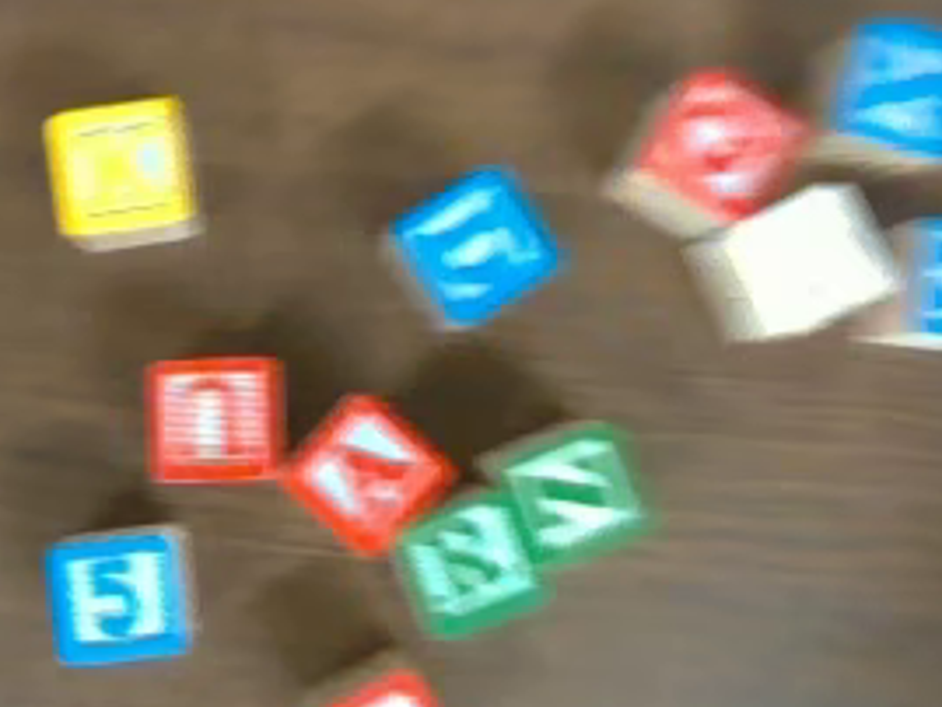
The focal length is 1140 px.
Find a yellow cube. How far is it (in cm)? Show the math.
Location: (117, 152)
Edge pixels: (111, 108), (131, 243)
Size in pixels = √((131 - 111)² + (243 - 108)²) = 136 px
True size ≈ 3.3 cm
Distance = focal length × true size / size in pixels = 1140 × 3.3 / 136 = 27.7 cm
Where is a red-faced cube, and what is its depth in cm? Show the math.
Location: (211, 397)
Edge pixels: (148, 420), (281, 420)
Size in pixels = 281 - 148 = 133 px
True size ≈ 3.2 cm
Distance = focal length × true size / size in pixels = 1140 × 3.2 / 133 = 27.4 cm
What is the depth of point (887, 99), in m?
0.279
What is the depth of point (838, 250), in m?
0.280
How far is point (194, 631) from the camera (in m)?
0.309
